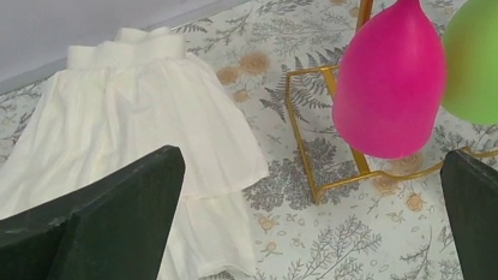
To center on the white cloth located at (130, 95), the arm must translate left.
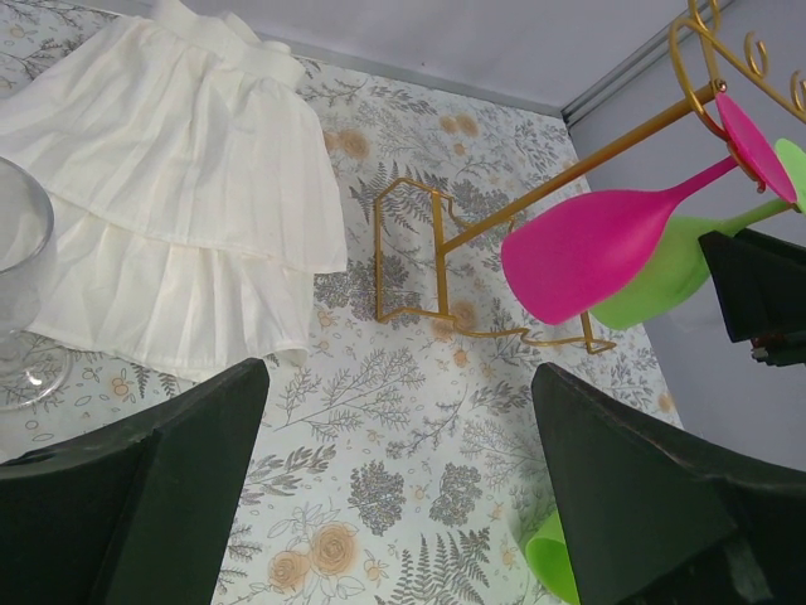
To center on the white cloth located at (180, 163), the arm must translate left.
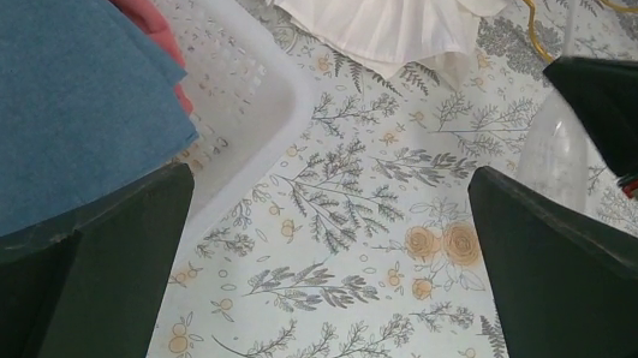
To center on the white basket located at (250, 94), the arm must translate left.
